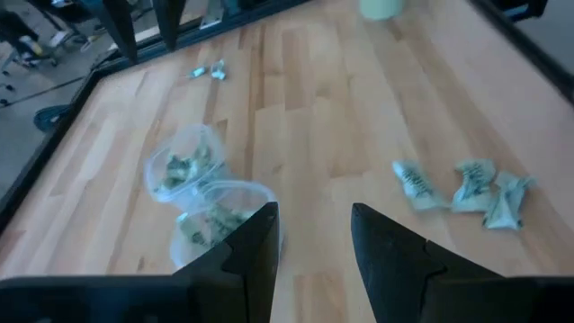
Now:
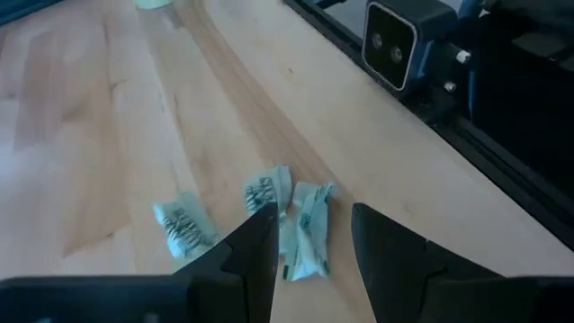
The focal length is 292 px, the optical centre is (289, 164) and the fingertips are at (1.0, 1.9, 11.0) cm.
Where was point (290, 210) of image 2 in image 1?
[491, 187]
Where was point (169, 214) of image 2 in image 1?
[406, 169]
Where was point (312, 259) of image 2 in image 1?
[510, 217]
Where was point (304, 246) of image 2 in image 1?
[505, 209]
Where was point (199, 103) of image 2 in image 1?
[418, 101]
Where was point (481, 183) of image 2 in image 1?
out of view
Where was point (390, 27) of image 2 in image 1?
out of view
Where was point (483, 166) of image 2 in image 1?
out of view
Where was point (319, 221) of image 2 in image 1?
[516, 197]
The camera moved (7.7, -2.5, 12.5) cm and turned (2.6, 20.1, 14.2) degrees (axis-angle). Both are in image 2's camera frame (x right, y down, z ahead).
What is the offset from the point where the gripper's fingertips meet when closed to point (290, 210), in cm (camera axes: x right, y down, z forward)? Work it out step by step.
Match in image 1: (491, 187)
Lens distortion: small
Corrected for the turn = (491, 187) rotated by (-2.6, -20.1, -14.2) degrees = (367, 165)
Parallax in x = 367 − 290 = 77 px
Pixels from centre = 367 − 289 = 78 px
Depth = (focal length × move right − pixels from centre × move ahead) ÷ parallax = (292 × 7.7 − 78 × 12.5) ÷ 77 = (2248.4 − 975) ÷ 77 = 1273.4 ÷ 77 = 16.5 cm
Right of the camera = (x − centre x) × depth ÷ focal length = (290 − 289) × 16.5 ÷ 292 = 0.1 cm
Down from the camera = (y − centre y) × depth ÷ focal length = (210 − 164) × 16.5 ÷ 292 = 2.6 cm
From the fingertips = (right, down, depth) − fingertips = (0.1, 2.6, 16.5) − (1.0, 1.9, 11.0) = (-0.9, 0.7, 5.5) cm
Between the fingers? no
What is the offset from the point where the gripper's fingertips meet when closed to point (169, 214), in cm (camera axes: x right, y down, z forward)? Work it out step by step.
Match in image 1: (406, 169)
Lens distortion: small
Corrected for the turn = (406, 169) rotated by (-2.6, -20.1, -14.2) degrees = (298, 167)
Parallax in x = 298 − 169 = 129 px
Pixels from centre = 298 − 289 = 9 px
Depth = (focal length × move right − pixels from centre × move ahead) ÷ parallax = (292 × 7.7 − 9 × 12.5) ÷ 129 = (2248.4 − 112.5) ÷ 129 = 2135.9 ÷ 129 = 16.6 cm
Right of the camera = (x − centre x) × depth ÷ focal length = (169 − 289) × 16.6 ÷ 292 = -6.8 cm
Down from the camera = (y − centre y) × depth ÷ focal length = (214 − 164) × 16.6 ÷ 292 = 2.8 cm
From the fingertips = (right, down, depth) − fingertips = (-6.8, 2.8, 16.6) − (1.0, 1.9, 11.0) = (-7.8, 0.9, 5.6) cm
Between the fingers? no
